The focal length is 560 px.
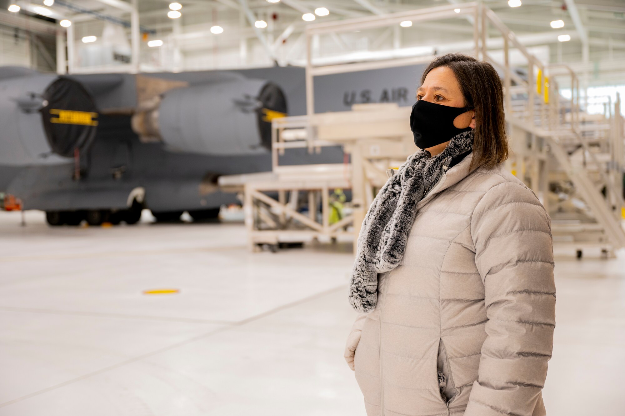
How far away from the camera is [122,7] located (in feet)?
84.5

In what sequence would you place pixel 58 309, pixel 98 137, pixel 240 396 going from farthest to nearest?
pixel 98 137 → pixel 58 309 → pixel 240 396

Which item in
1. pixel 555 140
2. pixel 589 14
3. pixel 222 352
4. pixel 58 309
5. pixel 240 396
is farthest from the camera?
pixel 589 14

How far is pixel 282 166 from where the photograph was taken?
1478 cm

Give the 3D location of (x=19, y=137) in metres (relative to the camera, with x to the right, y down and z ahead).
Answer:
(-6.95, -1.66, 13.40)

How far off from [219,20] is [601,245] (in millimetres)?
26021

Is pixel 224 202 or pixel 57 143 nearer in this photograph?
pixel 57 143

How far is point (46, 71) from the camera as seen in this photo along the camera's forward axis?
34.6 m

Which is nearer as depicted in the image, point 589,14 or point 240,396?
point 240,396

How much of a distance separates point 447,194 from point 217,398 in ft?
7.06

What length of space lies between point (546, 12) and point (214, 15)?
661 inches

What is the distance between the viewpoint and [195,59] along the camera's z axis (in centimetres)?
3225

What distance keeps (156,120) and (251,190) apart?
19.0ft

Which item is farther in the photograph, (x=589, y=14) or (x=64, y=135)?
(x=589, y=14)

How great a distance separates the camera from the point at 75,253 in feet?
34.3

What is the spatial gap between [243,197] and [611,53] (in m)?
22.4

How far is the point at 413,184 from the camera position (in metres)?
1.53

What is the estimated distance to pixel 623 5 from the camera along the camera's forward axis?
1695 cm

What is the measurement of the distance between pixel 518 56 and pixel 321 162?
775 cm

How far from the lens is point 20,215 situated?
2711cm

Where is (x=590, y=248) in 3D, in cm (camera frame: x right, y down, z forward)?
(493, 72, 1003)

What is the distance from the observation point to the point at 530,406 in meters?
1.29

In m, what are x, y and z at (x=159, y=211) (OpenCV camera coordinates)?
(-4.43, 0.09, 16.33)
